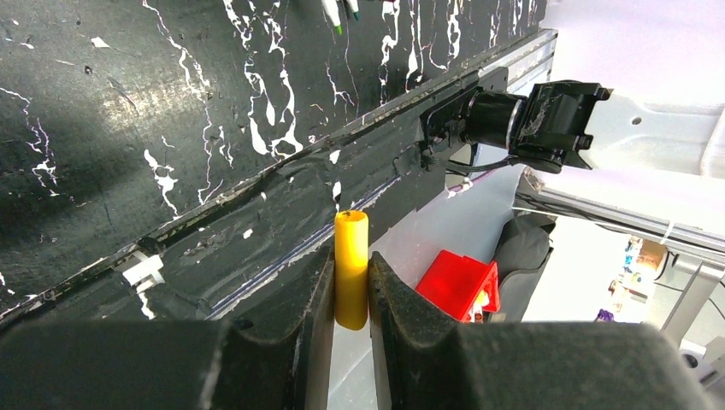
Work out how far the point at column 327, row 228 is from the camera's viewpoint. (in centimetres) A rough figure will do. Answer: 32 cm.
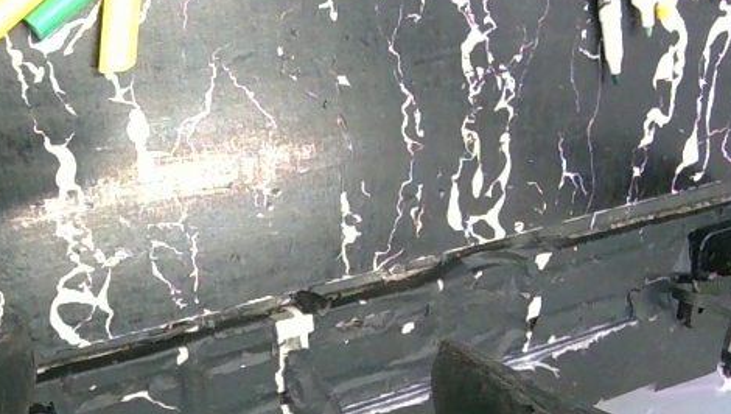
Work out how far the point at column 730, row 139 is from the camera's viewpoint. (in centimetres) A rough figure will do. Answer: 48 cm.
